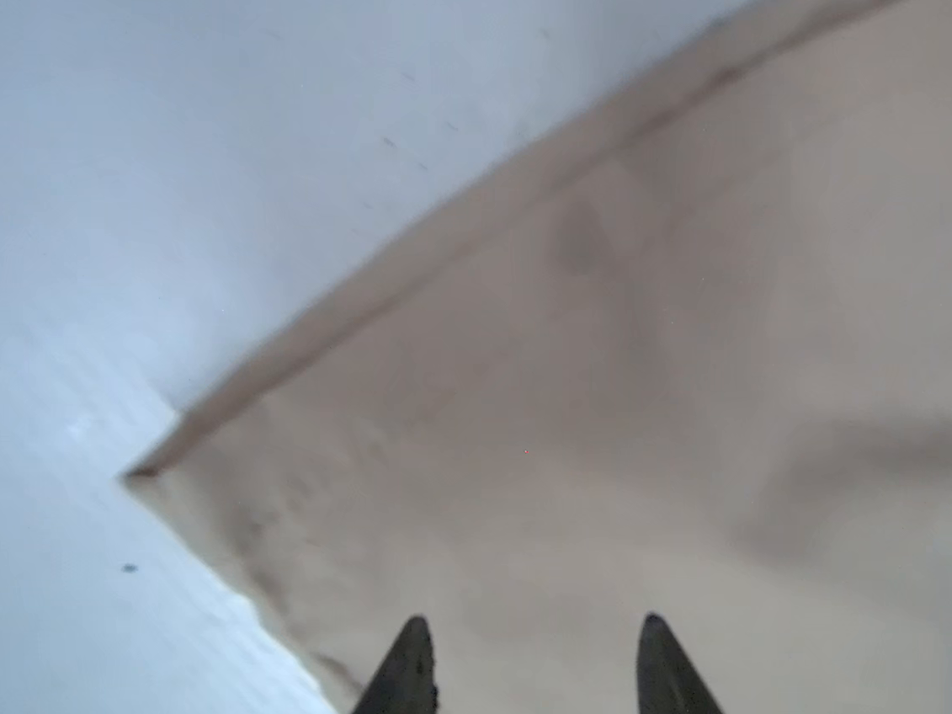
Prompt: To grab the beige cloth at (807, 370), do I steer left or right?
Response: right

Prompt: how far ahead of the gripper tips is the beige cloth at (807, 370) along its axis
Use inches. No need to be exact.
Response: 3 in

